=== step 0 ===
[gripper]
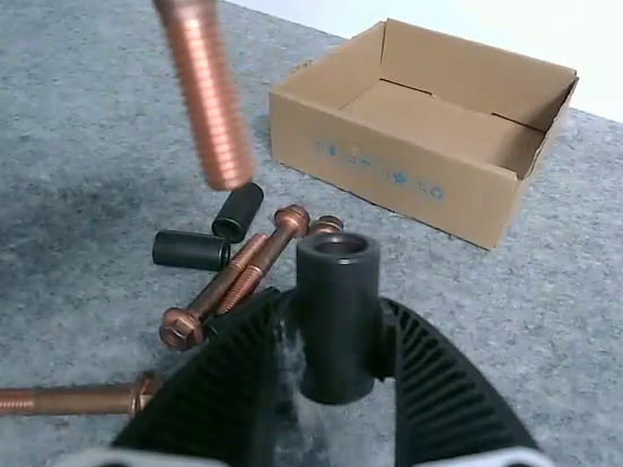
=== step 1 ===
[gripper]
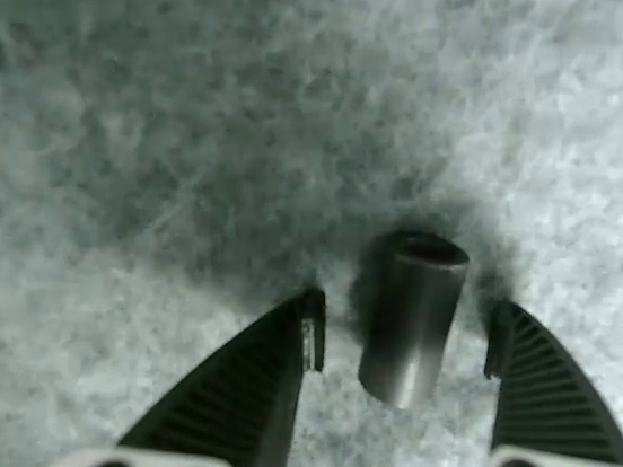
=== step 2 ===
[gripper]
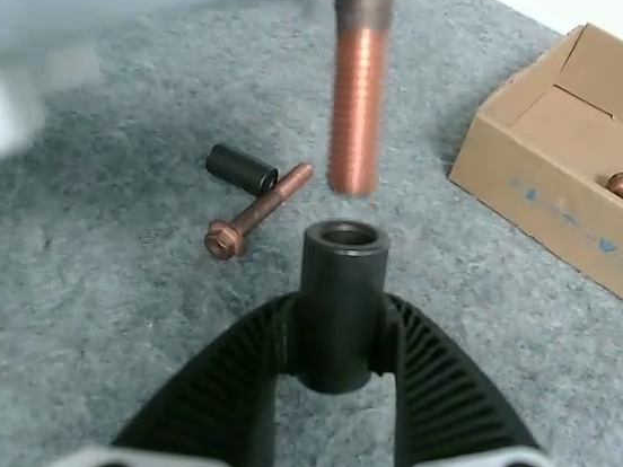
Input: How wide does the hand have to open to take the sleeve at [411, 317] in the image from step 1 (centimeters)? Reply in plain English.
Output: From the image, the width of the sleeve at [411, 317] in the image from step 1 is estimated at 1.7 centimeters.
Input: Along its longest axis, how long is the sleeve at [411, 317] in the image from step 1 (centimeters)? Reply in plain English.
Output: End to end, the sleeve at [411, 317] in the image from step 1 spans about 3.6 centimeters.
